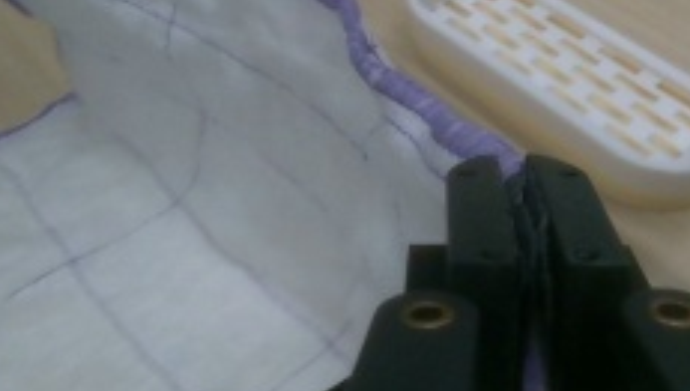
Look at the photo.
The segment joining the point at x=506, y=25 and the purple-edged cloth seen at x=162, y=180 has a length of 165 mm.
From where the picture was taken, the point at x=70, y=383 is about 236 mm away.
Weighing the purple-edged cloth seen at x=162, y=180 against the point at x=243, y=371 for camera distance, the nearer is the point at x=243, y=371.
